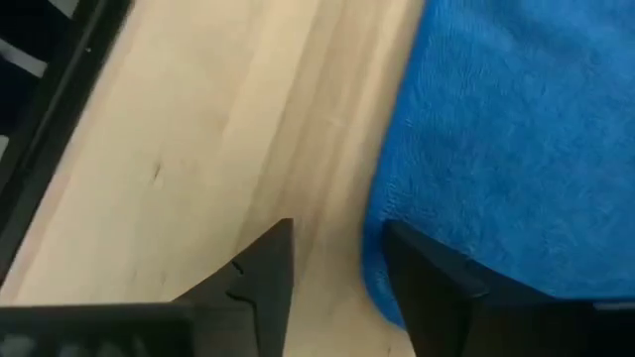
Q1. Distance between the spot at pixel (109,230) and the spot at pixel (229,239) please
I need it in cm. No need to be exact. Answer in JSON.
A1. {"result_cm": 4}

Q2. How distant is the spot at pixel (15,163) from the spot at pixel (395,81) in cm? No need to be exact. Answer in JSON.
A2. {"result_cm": 14}

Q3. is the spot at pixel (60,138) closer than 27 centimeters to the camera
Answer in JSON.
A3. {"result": true}

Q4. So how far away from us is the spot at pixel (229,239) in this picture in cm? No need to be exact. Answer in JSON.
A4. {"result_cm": 11}

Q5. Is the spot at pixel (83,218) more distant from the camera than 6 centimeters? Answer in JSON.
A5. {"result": true}

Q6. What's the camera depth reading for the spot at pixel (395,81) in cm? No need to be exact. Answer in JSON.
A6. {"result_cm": 12}

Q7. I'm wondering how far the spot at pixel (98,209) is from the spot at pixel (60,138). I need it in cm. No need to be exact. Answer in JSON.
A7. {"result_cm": 3}

